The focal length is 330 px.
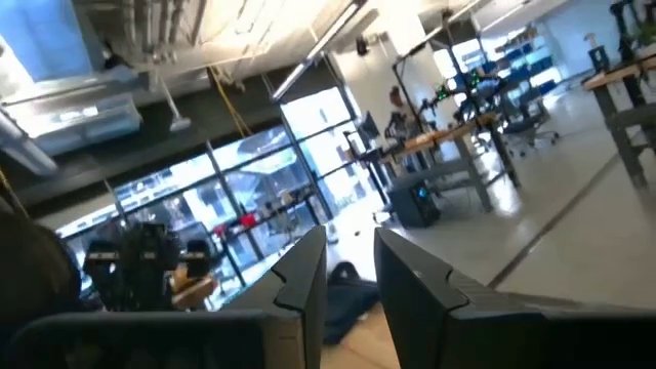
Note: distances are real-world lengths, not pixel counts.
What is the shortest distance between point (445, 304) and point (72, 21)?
3060 millimetres

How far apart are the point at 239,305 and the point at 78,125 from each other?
15.573 ft

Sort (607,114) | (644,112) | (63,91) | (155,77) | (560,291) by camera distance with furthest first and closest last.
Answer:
(155,77), (63,91), (607,114), (644,112), (560,291)

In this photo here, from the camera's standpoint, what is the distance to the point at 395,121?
4395 mm

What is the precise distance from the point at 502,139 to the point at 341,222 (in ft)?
8.352

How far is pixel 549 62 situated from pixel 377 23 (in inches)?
101.82

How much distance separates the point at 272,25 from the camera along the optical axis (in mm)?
4210

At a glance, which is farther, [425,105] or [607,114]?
[425,105]

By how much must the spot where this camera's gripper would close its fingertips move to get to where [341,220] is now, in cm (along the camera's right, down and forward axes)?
(23.7, 57.1, 515.3)

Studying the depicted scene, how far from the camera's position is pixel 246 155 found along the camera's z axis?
5.064m

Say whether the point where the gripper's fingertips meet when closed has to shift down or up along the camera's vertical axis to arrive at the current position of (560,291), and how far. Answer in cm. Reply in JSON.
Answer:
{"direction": "down", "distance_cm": 57.4}

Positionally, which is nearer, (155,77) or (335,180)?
(155,77)

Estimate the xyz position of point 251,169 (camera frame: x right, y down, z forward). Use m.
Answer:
(-1.127, -0.208, 5.066)

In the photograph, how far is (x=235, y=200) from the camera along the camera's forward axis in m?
4.990

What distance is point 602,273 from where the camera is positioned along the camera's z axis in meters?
1.797

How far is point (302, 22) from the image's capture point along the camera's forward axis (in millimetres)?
4420

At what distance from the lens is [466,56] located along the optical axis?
481.6 cm

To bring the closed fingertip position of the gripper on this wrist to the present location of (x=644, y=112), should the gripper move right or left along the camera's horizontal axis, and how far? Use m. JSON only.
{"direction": "right", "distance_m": 2.037}

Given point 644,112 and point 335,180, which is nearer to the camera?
point 644,112

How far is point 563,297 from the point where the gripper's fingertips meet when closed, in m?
2.151

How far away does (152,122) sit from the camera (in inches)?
186.64

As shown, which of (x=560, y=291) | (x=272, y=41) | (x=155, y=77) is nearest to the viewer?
(x=560, y=291)

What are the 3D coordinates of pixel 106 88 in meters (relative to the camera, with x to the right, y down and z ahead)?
(-2.290, -0.985, 3.442)

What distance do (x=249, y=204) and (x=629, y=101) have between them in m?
4.434

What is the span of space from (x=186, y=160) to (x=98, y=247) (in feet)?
15.327

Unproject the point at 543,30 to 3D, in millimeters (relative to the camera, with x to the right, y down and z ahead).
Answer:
(3176, -2232, 4816)

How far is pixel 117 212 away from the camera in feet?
15.138
